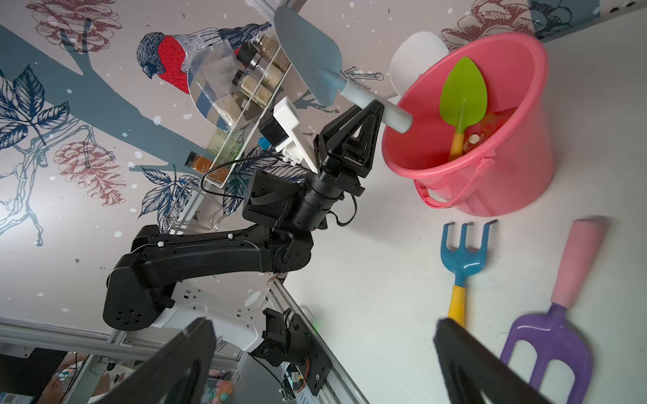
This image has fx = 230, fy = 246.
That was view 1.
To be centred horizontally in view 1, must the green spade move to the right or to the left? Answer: left
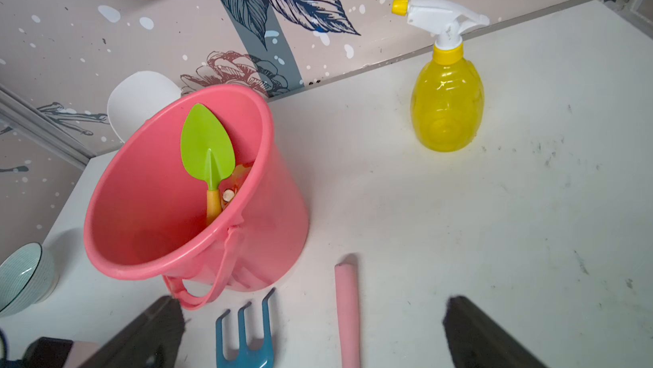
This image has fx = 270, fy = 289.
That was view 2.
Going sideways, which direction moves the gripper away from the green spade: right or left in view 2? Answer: right
